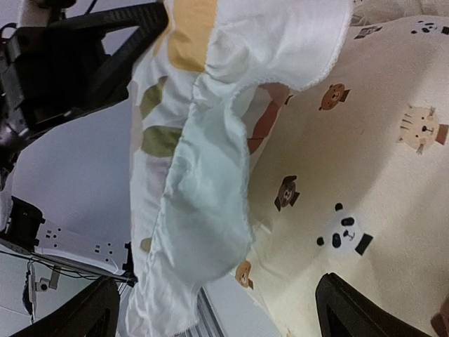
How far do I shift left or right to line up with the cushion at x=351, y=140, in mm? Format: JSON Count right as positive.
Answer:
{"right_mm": 89}
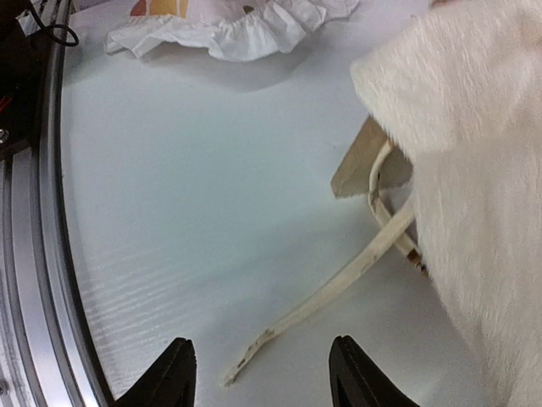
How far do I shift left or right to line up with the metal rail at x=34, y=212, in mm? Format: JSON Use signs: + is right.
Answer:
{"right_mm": -169}
